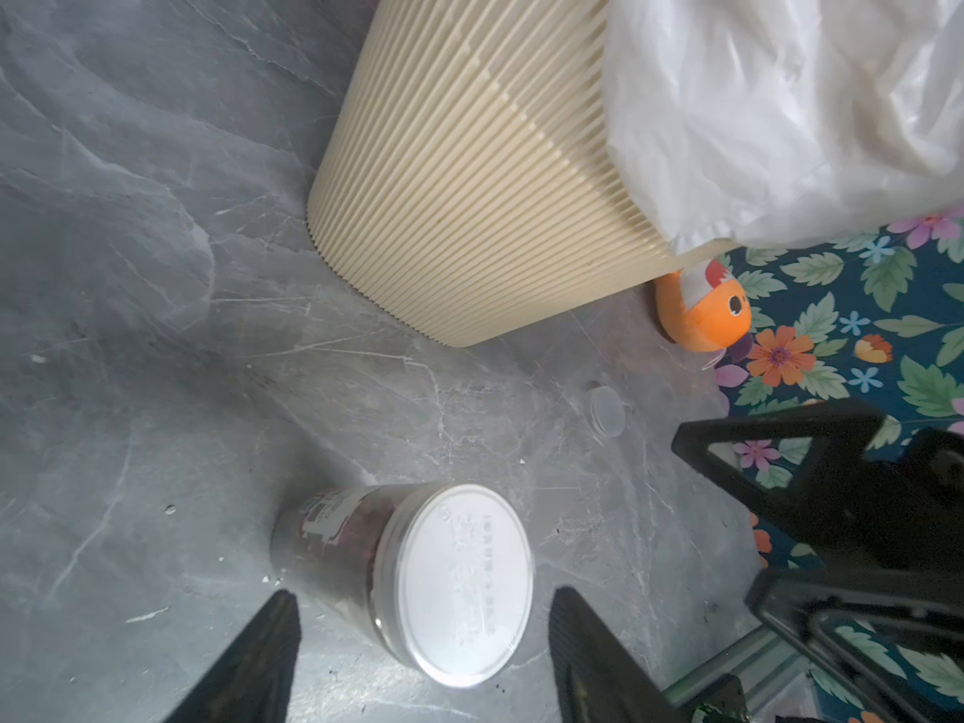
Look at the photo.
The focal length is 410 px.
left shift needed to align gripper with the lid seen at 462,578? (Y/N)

N

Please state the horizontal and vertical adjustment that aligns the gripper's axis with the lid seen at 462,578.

right 0.010 meters, down 0.038 meters

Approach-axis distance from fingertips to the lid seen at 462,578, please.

0.038 meters

